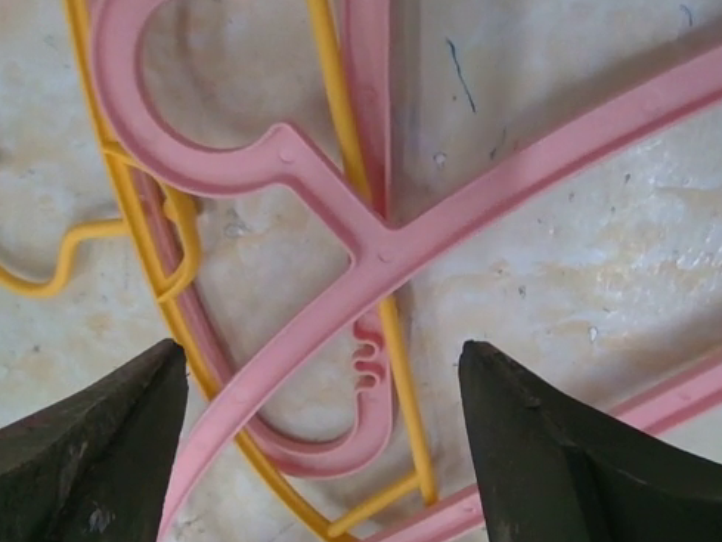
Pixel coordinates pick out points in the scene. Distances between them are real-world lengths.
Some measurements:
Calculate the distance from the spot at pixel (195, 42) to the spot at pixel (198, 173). About 4.8 cm.
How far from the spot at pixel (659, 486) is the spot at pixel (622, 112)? About 14.4 cm.
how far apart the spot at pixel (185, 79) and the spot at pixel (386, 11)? About 7.7 cm.
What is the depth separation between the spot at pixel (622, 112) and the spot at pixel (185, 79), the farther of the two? About 3.8 cm.
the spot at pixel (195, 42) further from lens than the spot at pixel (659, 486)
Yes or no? Yes.
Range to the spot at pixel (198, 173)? About 21.0 cm.
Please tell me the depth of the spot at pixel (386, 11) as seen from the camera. About 19.2 cm.
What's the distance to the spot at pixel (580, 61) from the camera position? About 19.5 cm.
